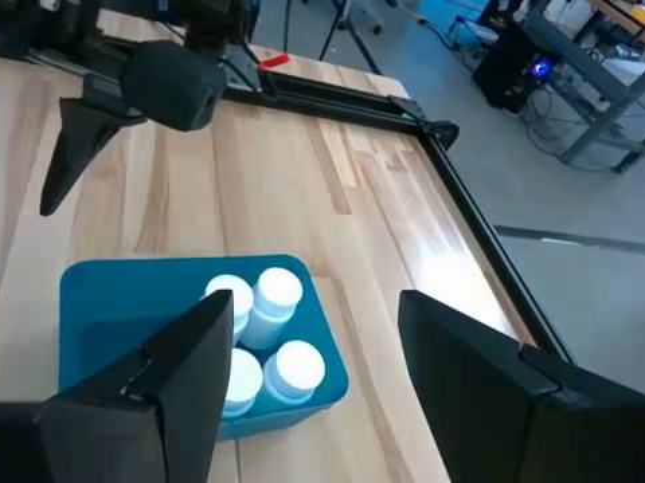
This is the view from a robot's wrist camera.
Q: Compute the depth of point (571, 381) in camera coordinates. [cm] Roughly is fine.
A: 7
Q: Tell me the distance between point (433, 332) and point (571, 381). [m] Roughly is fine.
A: 0.03
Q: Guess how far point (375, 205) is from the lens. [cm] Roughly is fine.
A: 57
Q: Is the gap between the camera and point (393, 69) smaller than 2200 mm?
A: No
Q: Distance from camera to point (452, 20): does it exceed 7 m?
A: No
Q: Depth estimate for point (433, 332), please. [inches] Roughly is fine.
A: 4
